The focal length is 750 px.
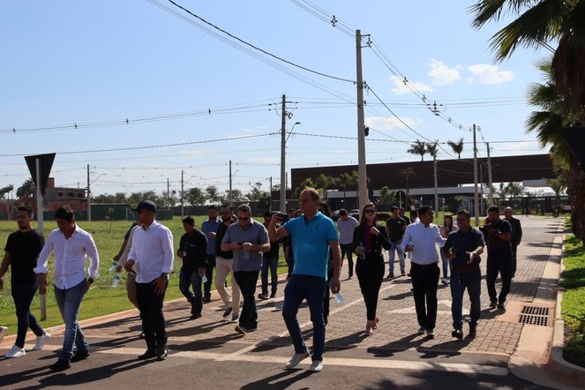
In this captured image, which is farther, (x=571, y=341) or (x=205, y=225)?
(x=205, y=225)

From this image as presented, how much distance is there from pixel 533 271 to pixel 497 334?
439 inches

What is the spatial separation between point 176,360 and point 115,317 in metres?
3.99

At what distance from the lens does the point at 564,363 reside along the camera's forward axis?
7914 mm

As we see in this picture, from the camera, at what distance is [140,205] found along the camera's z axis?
351 inches

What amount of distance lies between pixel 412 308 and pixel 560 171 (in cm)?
2684

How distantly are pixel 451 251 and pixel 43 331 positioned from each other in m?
5.42

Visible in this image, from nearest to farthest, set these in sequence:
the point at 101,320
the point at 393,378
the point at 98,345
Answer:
the point at 393,378 < the point at 98,345 < the point at 101,320

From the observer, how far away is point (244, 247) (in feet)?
32.7

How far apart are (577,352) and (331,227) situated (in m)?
3.02

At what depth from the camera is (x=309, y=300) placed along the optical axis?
8.16 meters

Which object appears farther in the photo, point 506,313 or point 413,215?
point 413,215

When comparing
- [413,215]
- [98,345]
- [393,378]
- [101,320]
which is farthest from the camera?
[413,215]

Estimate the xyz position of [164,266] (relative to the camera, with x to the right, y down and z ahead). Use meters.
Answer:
(-1.46, 0.81, 8.66)

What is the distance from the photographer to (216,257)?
41.1 feet

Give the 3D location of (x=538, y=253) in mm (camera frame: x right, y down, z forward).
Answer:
(9201, 2195, 27878)

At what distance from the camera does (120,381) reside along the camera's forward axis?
25.1ft

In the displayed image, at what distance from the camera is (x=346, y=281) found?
18025mm

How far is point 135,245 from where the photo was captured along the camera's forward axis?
29.0 feet

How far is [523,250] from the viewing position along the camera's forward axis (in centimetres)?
2992

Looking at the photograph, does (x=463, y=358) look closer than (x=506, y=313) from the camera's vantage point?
Yes

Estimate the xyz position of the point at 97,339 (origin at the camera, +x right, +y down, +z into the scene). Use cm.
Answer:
(-267, 198, 1043)

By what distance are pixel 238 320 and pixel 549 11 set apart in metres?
6.55
